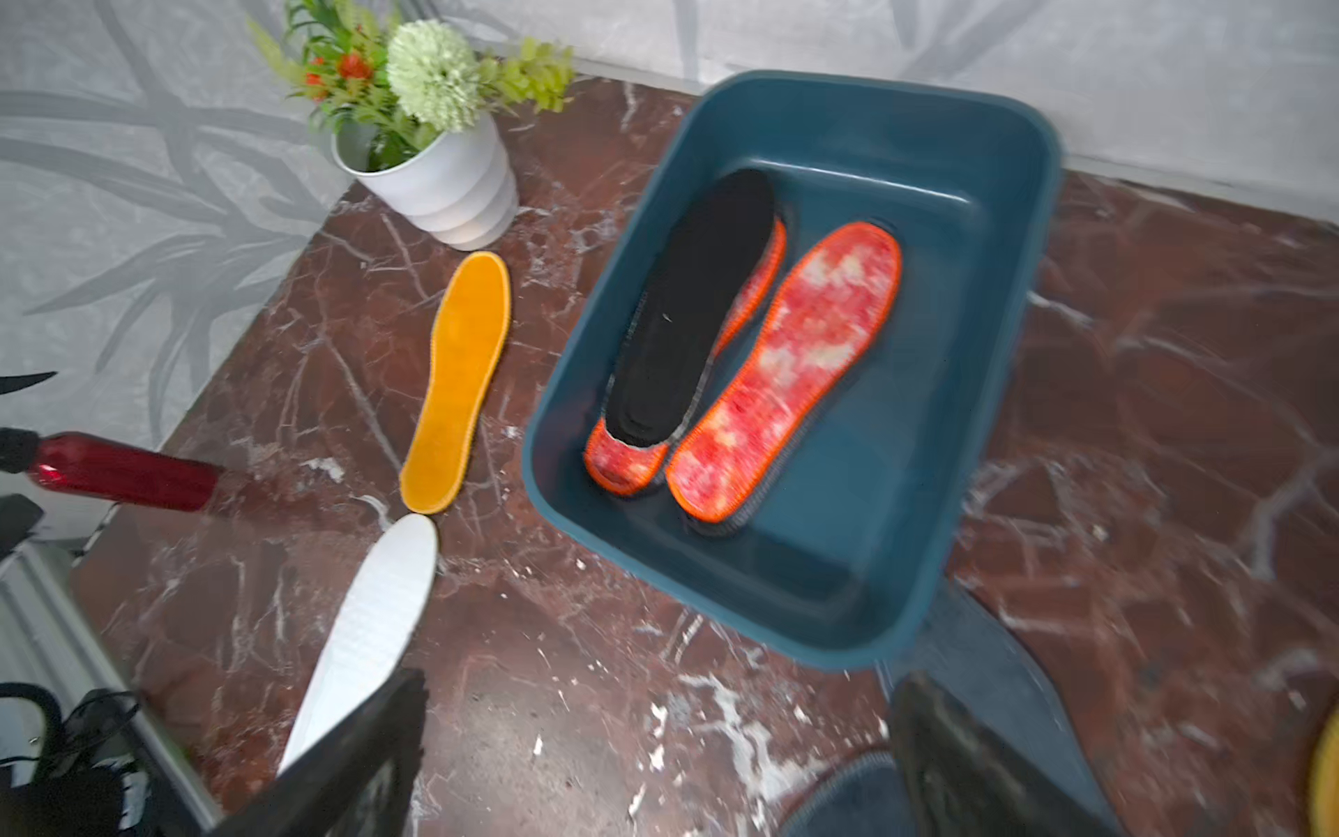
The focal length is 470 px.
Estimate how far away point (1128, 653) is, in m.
0.260
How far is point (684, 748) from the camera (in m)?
0.297
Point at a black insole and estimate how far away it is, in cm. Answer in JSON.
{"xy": [708, 257], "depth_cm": 36.9}
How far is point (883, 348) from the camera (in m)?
0.339
